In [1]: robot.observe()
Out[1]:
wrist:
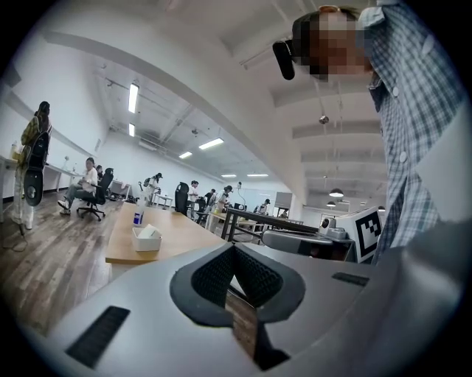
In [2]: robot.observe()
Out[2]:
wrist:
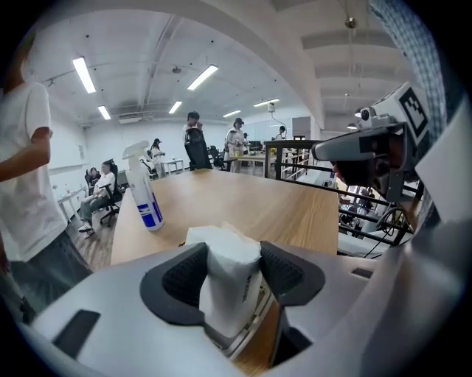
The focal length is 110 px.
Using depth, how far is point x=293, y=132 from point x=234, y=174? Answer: roughly 522 centimetres
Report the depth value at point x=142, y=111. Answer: roughly 341 centimetres
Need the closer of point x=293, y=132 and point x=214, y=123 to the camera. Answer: point x=293, y=132
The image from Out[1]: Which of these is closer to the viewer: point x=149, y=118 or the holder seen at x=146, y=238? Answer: the holder seen at x=146, y=238
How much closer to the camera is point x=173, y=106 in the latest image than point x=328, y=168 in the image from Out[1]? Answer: 94 centimetres
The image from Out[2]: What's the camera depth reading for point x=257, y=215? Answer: roughly 35 centimetres
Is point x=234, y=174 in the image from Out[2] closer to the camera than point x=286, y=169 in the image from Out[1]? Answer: yes
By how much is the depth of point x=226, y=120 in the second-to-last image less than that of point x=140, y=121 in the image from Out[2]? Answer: 223 centimetres
